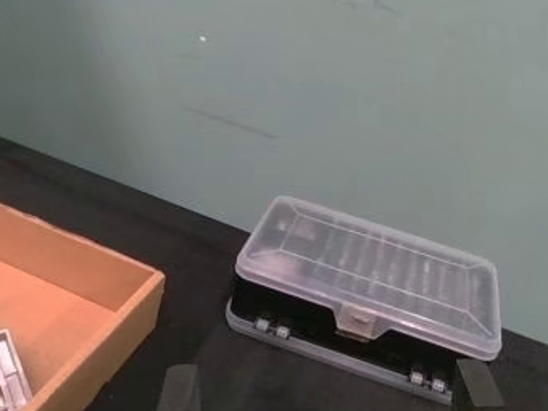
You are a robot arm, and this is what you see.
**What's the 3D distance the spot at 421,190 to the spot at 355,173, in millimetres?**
~77 millimetres

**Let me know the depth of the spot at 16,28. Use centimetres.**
About 80.6 centimetres.

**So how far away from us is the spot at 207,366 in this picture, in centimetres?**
Around 36.3 centimetres.

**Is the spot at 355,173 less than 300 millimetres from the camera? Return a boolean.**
False

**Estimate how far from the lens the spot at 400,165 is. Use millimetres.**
The spot at 400,165 sits about 704 millimetres away.

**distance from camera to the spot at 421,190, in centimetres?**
The spot at 421,190 sits about 70.8 centimetres away.

